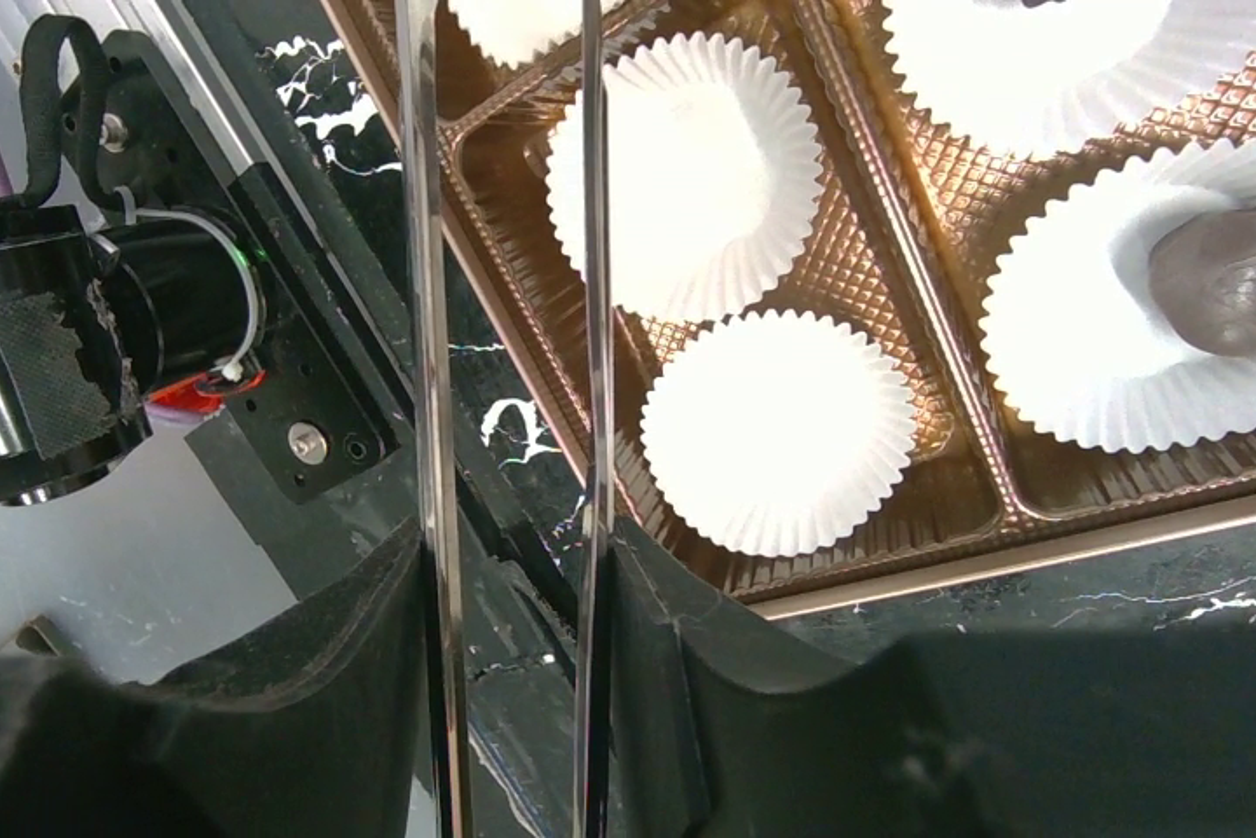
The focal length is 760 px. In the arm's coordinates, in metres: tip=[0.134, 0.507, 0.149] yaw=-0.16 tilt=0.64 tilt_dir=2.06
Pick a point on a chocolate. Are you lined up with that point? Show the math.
Chocolate: at (1208, 261)
Going straight down, the gripper lands at: (648, 383)
Gap right in the picture ≈ 0.130 m
Gap up in the picture ≈ 0.044 m
Picture right, in the arm's axes = (cos(yaw), sin(yaw)) = (cos(-0.16), sin(-0.16)) = (0.987, -0.159)
Picture up, in the arm's axes = (-sin(yaw), cos(yaw)) = (0.159, 0.987)
Move = gap right × picture right + gap up × picture up = 0.130 × (0.987, -0.159) + 0.044 × (0.159, 0.987) = (0.135, 0.023) m
Target = tip + move = (0.134, 0.507) + (0.135, 0.023) = (0.269, 0.530) m
Length of the move = √(0.135² + 0.023²) = 0.137 m
Lined up (within 0.02 m)? 0.137 ≥ 0.02, so no
